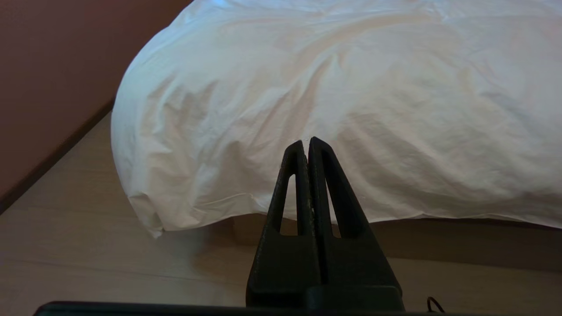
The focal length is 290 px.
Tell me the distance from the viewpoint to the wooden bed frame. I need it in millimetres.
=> 783
